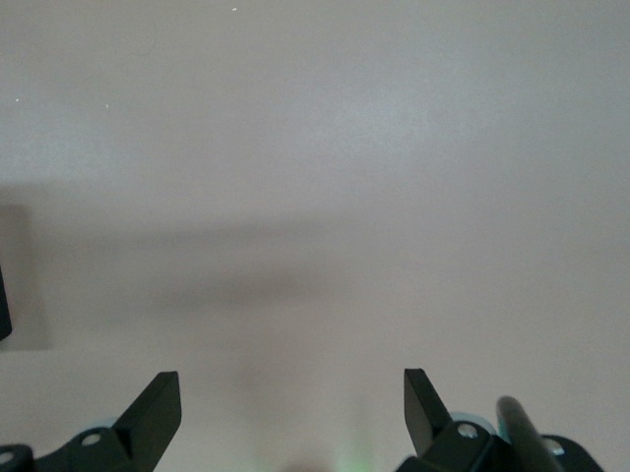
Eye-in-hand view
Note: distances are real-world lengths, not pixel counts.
Operator: dist the spot at (484, 45) to the spot at (443, 447)? No need to be exact.
Robot: 0.58 m
Operator: the depth at the spot at (218, 44)? No need to be exact.
Robot: 0.55 m
Operator: the depth at the spot at (366, 35)? No need to be exact.
Robot: 0.54 m
Operator: Which one is closer to the lens, the spot at (443, 447) or the spot at (568, 56), in this image?
Robot: The spot at (443, 447)
Operator: distance camera the spot at (377, 251)
No need to be exact.
Robot: 0.60 m
Operator: How far from the spot at (366, 35) is the spot at (218, 44)? No need to be exact.
Robot: 0.22 m
